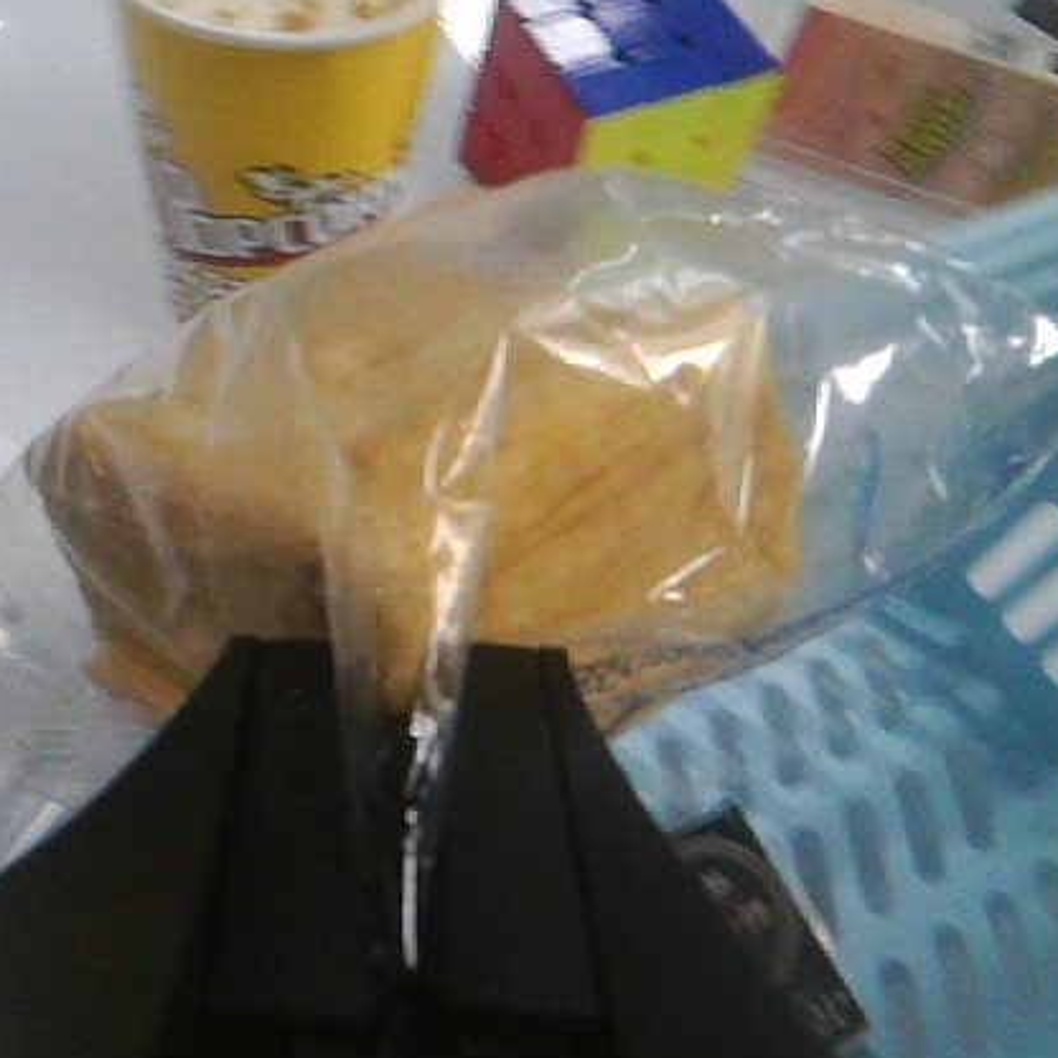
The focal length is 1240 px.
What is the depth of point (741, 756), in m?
0.43
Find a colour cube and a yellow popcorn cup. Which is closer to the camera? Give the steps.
Colour cube: at (614, 64), depth ≈ 48.9 cm
Yellow popcorn cup: at (270, 75), depth ≈ 37.3 cm
Depths: 37.3 < 48.9
Answer: yellow popcorn cup
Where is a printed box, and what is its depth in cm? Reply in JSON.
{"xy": [932, 110], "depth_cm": 54.3}
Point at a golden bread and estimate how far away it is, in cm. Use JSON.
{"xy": [448, 479], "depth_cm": 12.0}
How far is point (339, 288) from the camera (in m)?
0.15
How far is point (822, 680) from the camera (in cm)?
44.3
